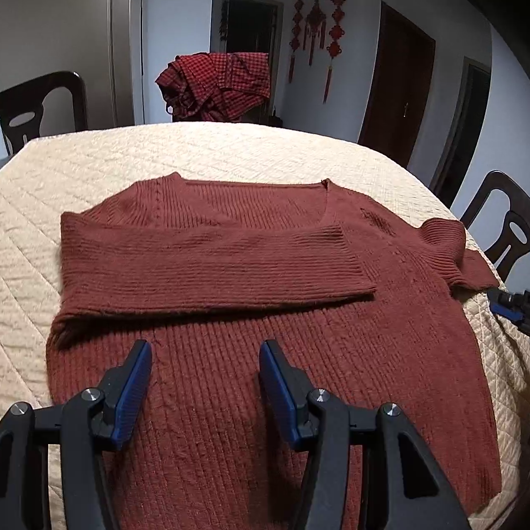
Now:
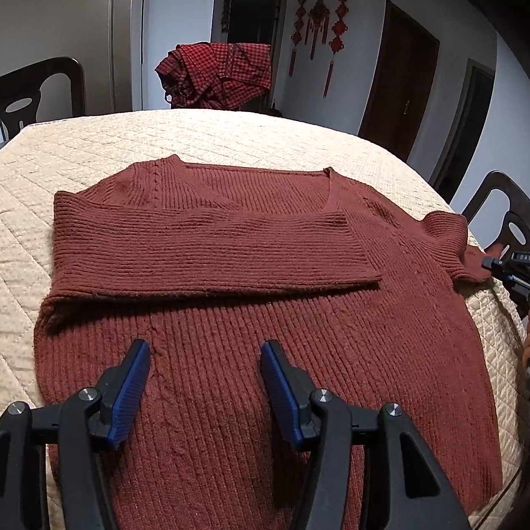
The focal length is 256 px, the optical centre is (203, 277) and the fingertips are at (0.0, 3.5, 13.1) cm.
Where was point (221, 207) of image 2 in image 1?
[221, 225]
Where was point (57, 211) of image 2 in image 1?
[64, 232]
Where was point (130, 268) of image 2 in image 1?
[135, 287]
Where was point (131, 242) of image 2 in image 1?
[135, 261]
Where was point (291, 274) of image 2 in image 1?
[287, 289]
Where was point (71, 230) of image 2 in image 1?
[78, 251]
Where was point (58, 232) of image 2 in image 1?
[65, 252]
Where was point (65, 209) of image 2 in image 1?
[72, 230]
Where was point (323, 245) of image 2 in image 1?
[318, 259]
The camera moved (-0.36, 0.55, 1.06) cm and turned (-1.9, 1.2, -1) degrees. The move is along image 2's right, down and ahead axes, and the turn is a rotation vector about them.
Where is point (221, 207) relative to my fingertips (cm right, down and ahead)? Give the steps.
Match in image 1: (221, 225)
Lens distortion: small
With the camera's turn undone = (221, 225) rotated by (1.9, -1.2, 1) degrees = (217, 216)
Shift in y = 216 − 207 = 9 px, too small to triangulate
Depth ≈ 20.7 cm
Right of the camera = (x − centre x) × depth ÷ focal length = (221 − 203) × 20.7 ÷ 256 = 1.5 cm
Down from the camera = (y − centre y) × depth ÷ focal length = (207 − 277) × 20.7 ÷ 256 = -5.7 cm
Offset = (right, down, depth) − fingertips = (1.5, -5.7, 20.7) − (0.0, 3.5, 13.1) = (1.5, -9.2, 7.6) cm
Between the fingers? no
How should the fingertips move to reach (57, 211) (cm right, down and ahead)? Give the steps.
Match in image 1: (64, 232)
Lens distortion: too large to triangulate
Depth ≈ 16.9 cm
Right of the camera ≈ -11.2 cm
Down from the camera ≈ -5.0 cm
Offset = (right, down, depth) − fingertips = (-11.2, -5.0, 16.9) − (0.0, 3.5, 13.1) = (-11.2, -8.5, 3.8) cm
Between the fingers? no
